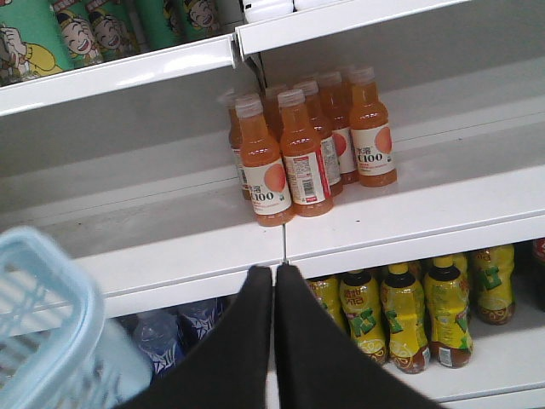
Is the spot at (478, 218) nearer the camera than the spot at (140, 34), or is it the reverse? Use a full sentence. Answer: Of the spot at (478, 218) and the spot at (140, 34), the lower depth value goes to the spot at (478, 218).
which of the spot at (88, 112) and the basket seen at (43, 324) does the camera see from farther away
Use a full sentence. Answer: Of the spot at (88, 112) and the basket seen at (43, 324), the more distant from the viewpoint is the spot at (88, 112).
From this vantage point, how far off is the spot at (398, 167)? Answer in metres. Use a full sentence. Answer: The distance between the lens and the spot at (398, 167) is 0.777 m.
Say the depth of the spot at (312, 179). Answer in metres. Use a full sentence. Answer: The camera's distance to the spot at (312, 179) comes out to 0.648 m.
